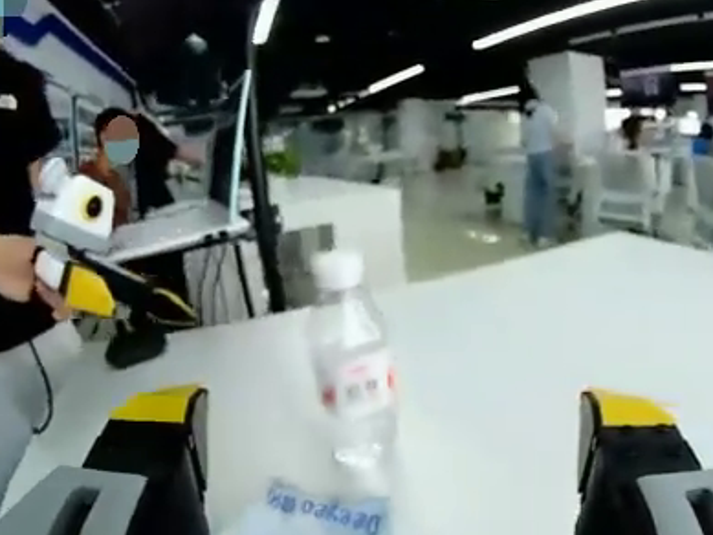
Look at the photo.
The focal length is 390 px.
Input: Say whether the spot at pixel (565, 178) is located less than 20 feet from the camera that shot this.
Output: yes
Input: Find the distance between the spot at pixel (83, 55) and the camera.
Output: 8.8 feet
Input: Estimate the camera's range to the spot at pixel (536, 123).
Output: 10.2 feet
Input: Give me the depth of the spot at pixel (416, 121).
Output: 16.2 feet
